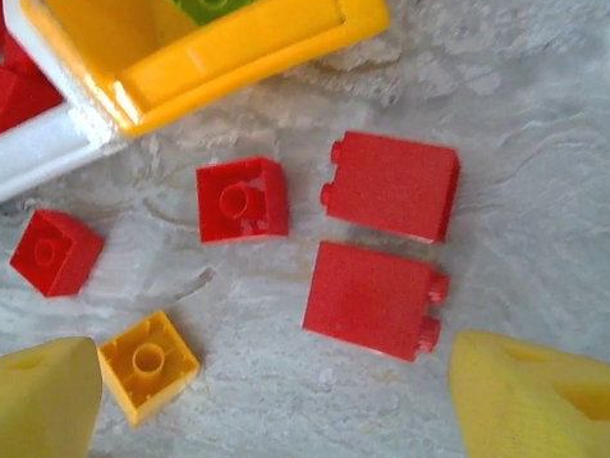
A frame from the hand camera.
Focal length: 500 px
What's the grasp width for the yellow-orange plastic brick seen at (148, 366)?
3.5 centimetres.
